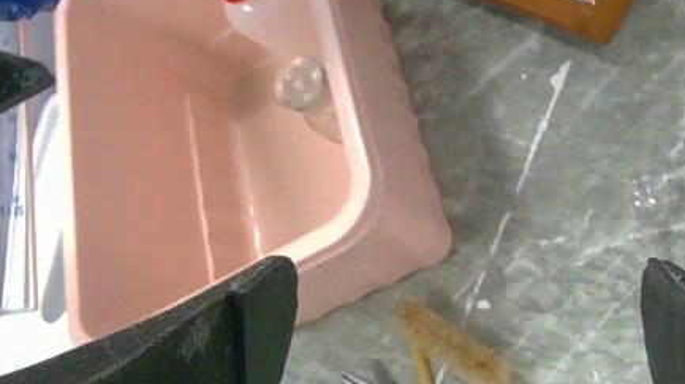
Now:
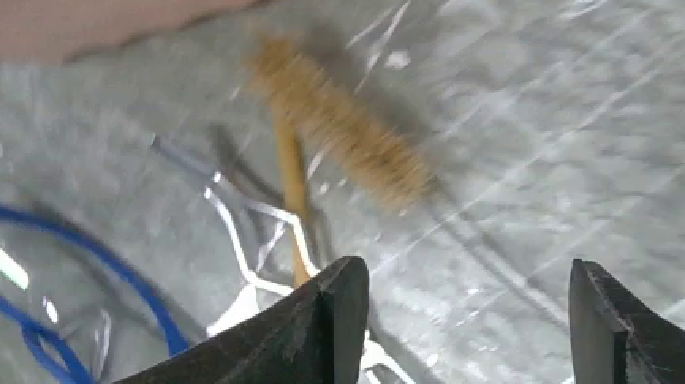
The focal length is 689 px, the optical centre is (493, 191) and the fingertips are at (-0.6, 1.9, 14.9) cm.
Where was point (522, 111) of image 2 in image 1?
[562, 324]
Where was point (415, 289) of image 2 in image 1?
out of view
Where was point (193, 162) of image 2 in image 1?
out of view
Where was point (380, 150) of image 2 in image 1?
[480, 359]
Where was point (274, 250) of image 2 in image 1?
out of view
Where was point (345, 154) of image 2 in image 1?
[459, 365]
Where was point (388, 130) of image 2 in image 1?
[483, 346]
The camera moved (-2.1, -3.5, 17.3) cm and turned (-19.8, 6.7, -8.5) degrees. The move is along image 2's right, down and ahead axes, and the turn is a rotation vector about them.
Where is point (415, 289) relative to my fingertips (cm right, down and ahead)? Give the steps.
Same point in image 1: out of view, so can't triangulate
Depth by eye ≈ 27.0 cm
Right of the camera = (x − centre x) × depth ÷ focal length = (415 − 493) × 27.0 ÷ 689 = -3.1 cm
Down from the camera = (y − centre y) × depth ÷ focal length = (289 − 191) × 27.0 ÷ 689 = 3.8 cm
Offset = (right, down, depth) − fingertips = (-3.1, 3.8, 27.0) − (-0.6, 1.9, 14.9) = (-2.5, 1.9, 12.1) cm
Between the fingers? no
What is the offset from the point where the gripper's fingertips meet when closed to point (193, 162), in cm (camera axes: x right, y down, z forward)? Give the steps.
Same point in image 1: out of view, so can't triangulate
Depth by eye ≈ 29.8 cm
Right of the camera = (x − centre x) × depth ÷ focal length = (193 − 493) × 29.8 ÷ 689 = -13.0 cm
Down from the camera = (y − centre y) × depth ÷ focal length = (162 − 191) × 29.8 ÷ 689 = -1.3 cm
Offset = (right, down, depth) − fingertips = (-13.0, -1.3, 29.8) − (-0.6, 1.9, 14.9) = (-12.4, -3.2, 14.9) cm
Between the fingers? no
